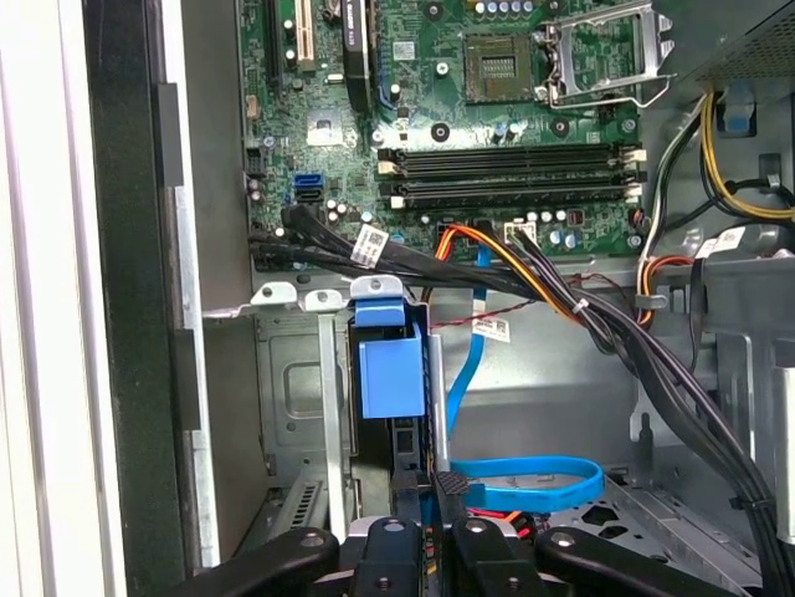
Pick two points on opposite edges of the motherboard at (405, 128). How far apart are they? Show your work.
Physical size: about 24.7 cm
Endpoints: (245, 128), (639, 128)
Apparent size = 639 - 245 = 394 px
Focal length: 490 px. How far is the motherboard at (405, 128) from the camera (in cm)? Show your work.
Depth = focal length * physical size / apparent size = 490 * 24.7 / 394 = 30.7 cm
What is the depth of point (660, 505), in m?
0.291
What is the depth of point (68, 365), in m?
0.322
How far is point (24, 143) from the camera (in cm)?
31.8
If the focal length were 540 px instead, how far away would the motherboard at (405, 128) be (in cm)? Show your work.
Depth = focal length * physical size / apparent size = 540 * 24.7 / 394 = 33.9 cm
